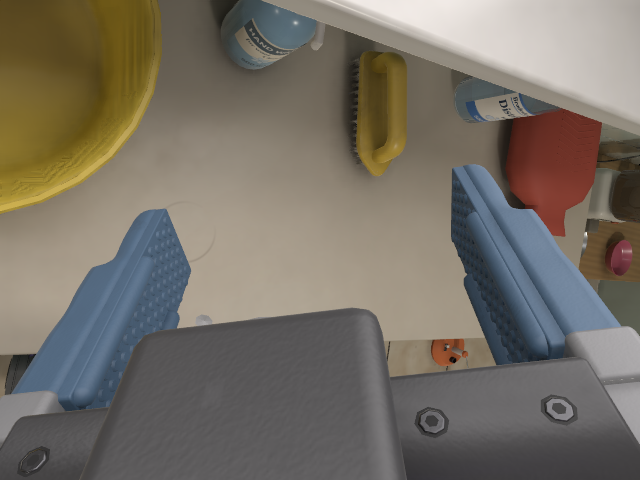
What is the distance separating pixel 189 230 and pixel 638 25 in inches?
19.13

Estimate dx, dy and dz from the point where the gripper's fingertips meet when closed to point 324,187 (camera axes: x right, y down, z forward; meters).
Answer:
(0.009, -0.066, 0.466)

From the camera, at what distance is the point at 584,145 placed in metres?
0.764

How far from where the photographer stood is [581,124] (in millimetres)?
754

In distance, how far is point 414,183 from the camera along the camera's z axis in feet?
2.291

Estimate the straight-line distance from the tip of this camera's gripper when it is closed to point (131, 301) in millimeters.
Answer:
65

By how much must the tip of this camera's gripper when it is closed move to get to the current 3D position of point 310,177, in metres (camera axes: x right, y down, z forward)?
(-0.010, -0.078, 0.454)

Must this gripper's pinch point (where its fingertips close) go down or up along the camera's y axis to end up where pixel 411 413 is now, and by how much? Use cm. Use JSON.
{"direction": "down", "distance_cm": 3.2}

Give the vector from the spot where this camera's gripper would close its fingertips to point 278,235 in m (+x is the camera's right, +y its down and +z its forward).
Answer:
(-0.052, 0.000, 0.442)

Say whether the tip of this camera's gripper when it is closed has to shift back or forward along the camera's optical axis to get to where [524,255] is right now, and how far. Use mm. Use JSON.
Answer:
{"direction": "back", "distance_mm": 53}

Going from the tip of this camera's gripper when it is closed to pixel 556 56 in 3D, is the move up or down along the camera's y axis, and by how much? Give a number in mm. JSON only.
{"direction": "up", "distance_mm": 132}

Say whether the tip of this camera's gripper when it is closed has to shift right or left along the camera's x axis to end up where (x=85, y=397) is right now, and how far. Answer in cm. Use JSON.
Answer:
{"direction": "left", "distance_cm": 4.6}

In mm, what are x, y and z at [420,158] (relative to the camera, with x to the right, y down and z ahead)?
(154, -125, 698)

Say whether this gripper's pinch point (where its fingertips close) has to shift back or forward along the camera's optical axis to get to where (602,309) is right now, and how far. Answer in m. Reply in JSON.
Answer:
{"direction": "back", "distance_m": 0.069}

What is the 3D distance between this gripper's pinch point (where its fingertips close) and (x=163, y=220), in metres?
0.050

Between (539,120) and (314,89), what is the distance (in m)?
0.376

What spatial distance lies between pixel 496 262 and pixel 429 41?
224 millimetres

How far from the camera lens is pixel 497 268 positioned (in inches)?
4.16

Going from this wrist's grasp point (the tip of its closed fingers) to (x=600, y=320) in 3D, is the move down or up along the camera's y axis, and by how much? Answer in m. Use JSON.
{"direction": "down", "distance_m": 0.022}

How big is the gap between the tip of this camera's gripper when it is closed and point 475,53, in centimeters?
21.6
